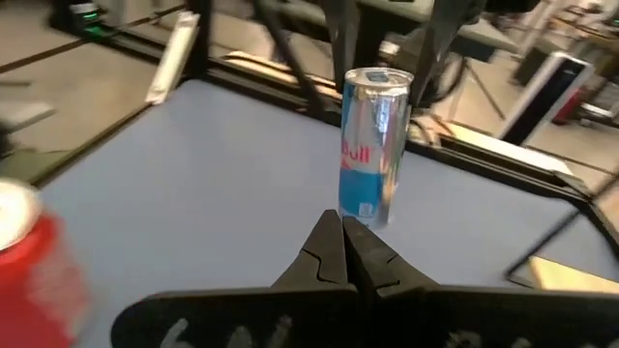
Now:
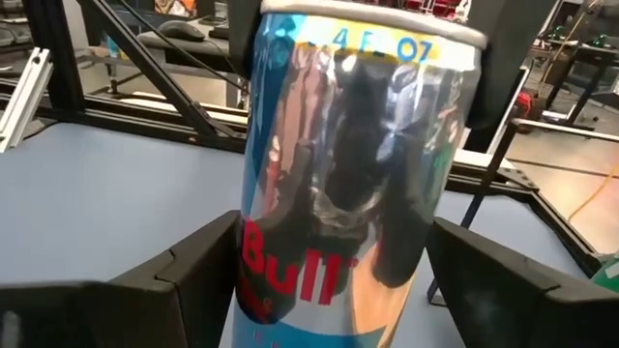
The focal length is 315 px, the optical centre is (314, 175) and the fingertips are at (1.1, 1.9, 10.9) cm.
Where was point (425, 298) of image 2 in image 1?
[504, 274]
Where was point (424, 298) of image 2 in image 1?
[504, 274]
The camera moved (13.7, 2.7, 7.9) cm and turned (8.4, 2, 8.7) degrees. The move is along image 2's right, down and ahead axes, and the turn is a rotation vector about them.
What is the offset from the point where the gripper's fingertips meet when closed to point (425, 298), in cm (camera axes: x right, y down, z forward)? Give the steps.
Match in image 1: (504, 274)
Lens distortion: small
Corrected for the turn = (504, 274) rotated by (-8.4, -2, -8.7) degrees = (515, 294)
Disparity in x = 515 − 425 = 90 px
Pixels from centre = 515 − 314 = 201 px
Depth = (focal length × move right − pixels from centre × move ahead) / disparity = (315 × 13.7 − 201 × 7.9) / 90 = (4315.5 − 1587.9) / 90 = 2727.6 / 90 = 30.3 cm
Right of the camera = (x − centre x) × depth / focal length = (425 − 314) × 30.3 / 315 = 10.7 cm
Down from the camera = (y − centre y) × depth / focal length = (298 − 175) × 30.3 / 315 = 11.8 cm
From the fingertips = (right, down, depth) − fingertips = (10.7, 11.8, 30.3) − (1.1, 1.9, 10.9) = (9.6, 9.9, 19.4) cm
Between the fingers? no
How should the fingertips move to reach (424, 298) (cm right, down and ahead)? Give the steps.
Match in image 1: (504, 274)
Lens distortion: small
Corrected for the turn = (504, 274) rotated by (-8.4, -2, -8.7) degrees = (515, 294)
Disparity in x = 515 − 424 = 91 px
Pixels from centre = 515 − 314 = 201 px
Depth = (focal length × move right − pixels from centre × move ahead) / disparity = (315 × 13.7 − 201 × 7.9) / 91 = (4315.5 − 1587.9) / 91 = 2727.6 / 91 = 30.0 cm
Right of the camera ≈ 10.6 cm
Down from the camera ≈ 11.8 cm
From the fingertips = (right, down, depth) − fingertips = (10.6, 11.8, 30.0) − (1.1, 1.9, 10.9) = (9.5, 9.9, 19.1) cm
Between the fingers? no
